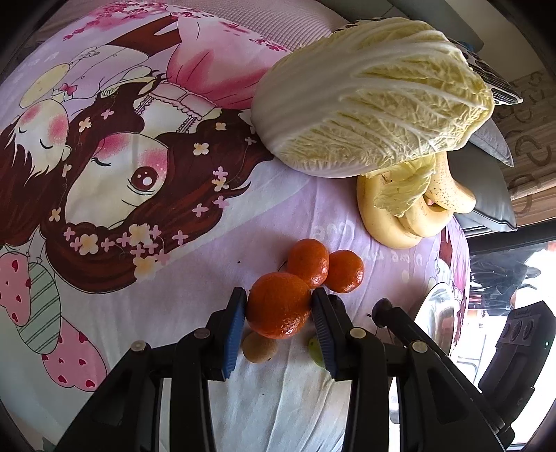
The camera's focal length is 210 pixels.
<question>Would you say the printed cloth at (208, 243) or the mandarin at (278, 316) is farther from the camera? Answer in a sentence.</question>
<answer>Looking at the printed cloth at (208, 243) and the mandarin at (278, 316), the one further back is the printed cloth.</answer>
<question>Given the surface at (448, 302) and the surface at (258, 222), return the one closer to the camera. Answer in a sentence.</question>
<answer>Comparing the surface at (448, 302) and the surface at (258, 222), the smaller distance from the camera belongs to the surface at (258, 222).</answer>
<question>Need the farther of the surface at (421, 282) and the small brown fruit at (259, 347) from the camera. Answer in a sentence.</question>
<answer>In terms of distance to the camera, between the surface at (421, 282) and the small brown fruit at (259, 347) the larger belongs to the surface at (421, 282).</answer>
